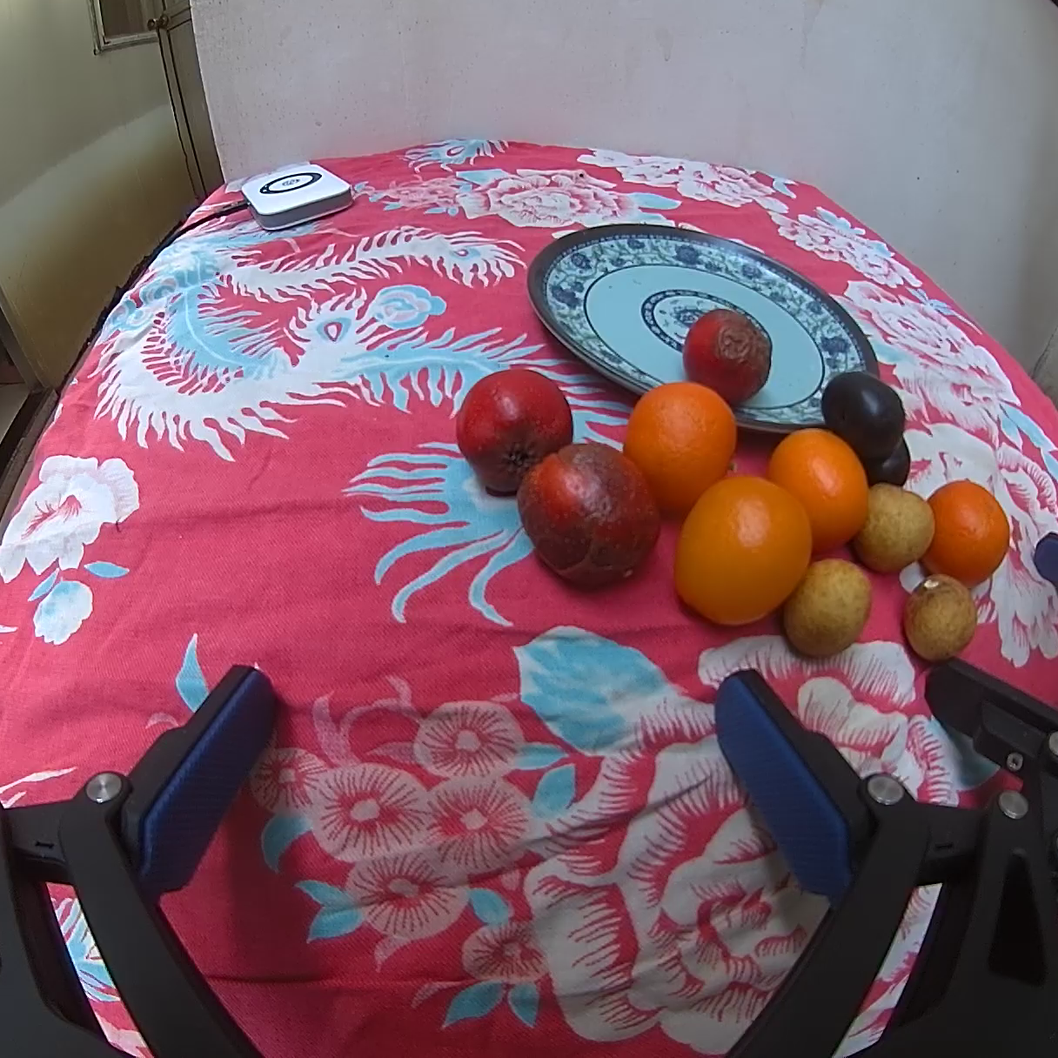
Give your best guess for how wide the wrinkled red fruit at pixel <590, 513> is.
approx. 2.9 centimeters
Which lies at the greater depth: the floral cloth or the blue patterned plate?
the blue patterned plate
What is the Euclidean distance between the large orange at pixel <744, 541> and the wrinkled red fruit at pixel <590, 513>?
approx. 3.5 centimeters
